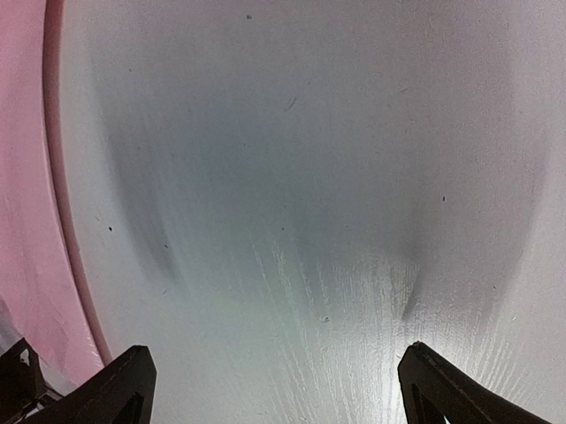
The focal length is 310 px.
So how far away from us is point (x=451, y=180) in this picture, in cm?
7.3 centimeters
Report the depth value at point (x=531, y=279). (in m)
0.078 meters
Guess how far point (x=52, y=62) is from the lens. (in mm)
87 millimeters
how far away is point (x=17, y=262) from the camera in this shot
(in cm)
16.8 centimeters
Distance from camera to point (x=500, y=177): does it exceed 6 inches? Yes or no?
no
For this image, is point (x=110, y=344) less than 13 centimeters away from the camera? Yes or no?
no
